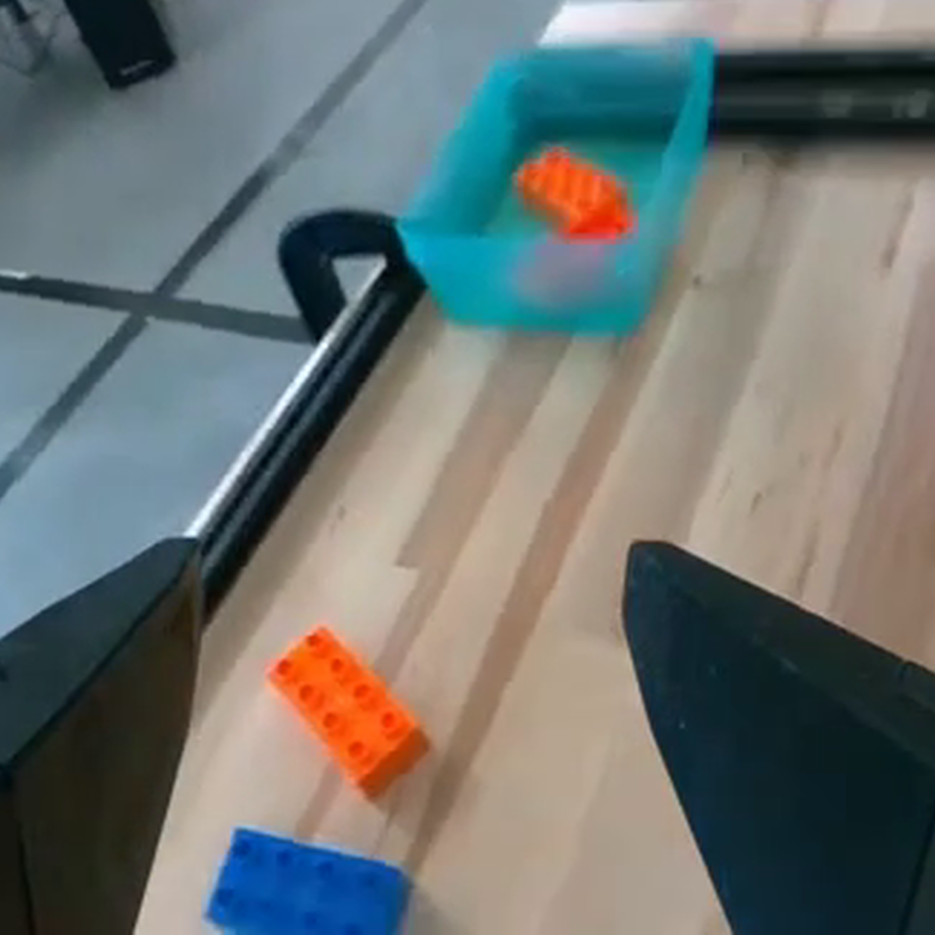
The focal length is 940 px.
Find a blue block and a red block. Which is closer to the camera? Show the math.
Blue block: at (309, 887), depth ≈ 31.4 cm
Red block: at (346, 700), depth ≈ 35.8 cm
Compare the depths: 31.4 < 35.8
Answer: blue block
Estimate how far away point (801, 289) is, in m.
0.45
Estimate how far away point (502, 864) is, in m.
0.32
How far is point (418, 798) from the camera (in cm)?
34.2
